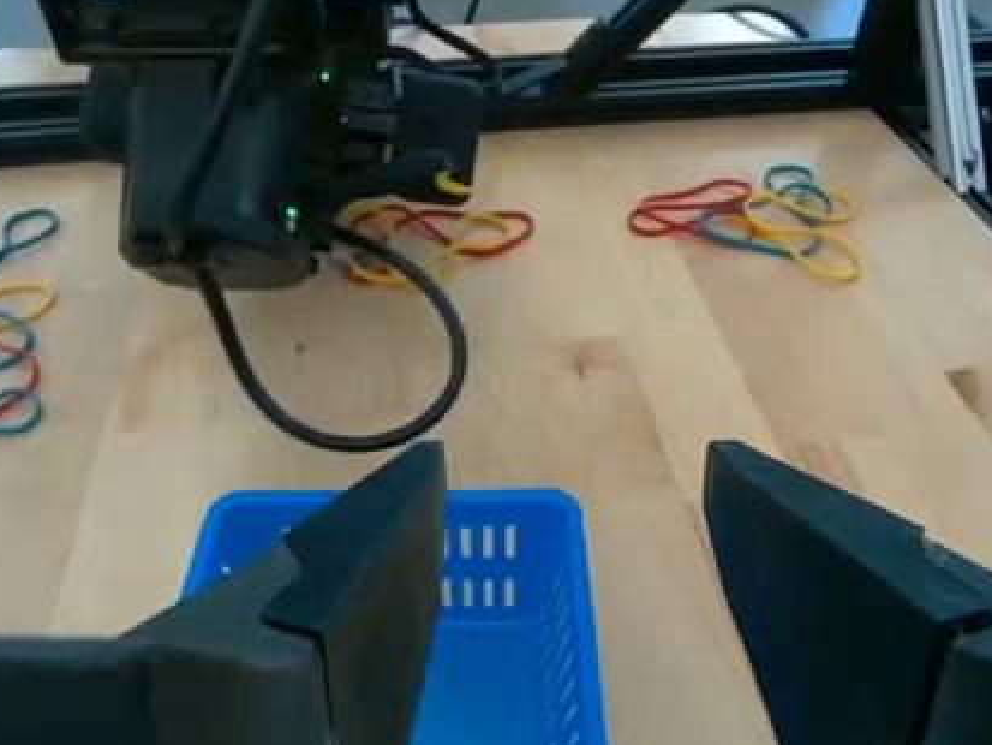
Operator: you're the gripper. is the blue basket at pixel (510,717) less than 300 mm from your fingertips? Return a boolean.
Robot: true
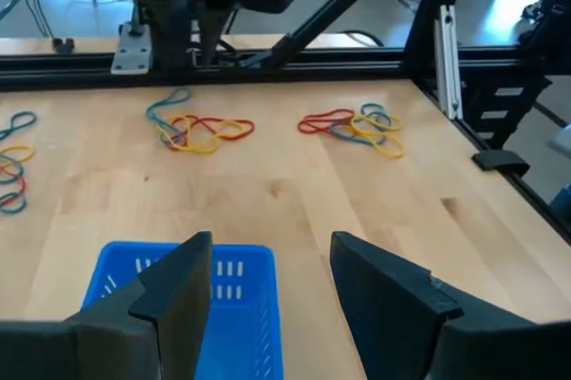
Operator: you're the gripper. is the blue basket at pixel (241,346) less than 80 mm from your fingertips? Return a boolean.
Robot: false
